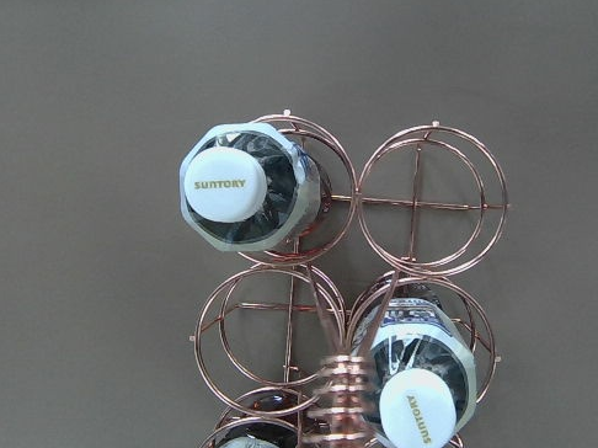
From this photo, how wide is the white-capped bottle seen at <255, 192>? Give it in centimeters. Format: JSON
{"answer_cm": 6.9}
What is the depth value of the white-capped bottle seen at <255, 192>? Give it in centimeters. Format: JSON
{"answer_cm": 27.7}
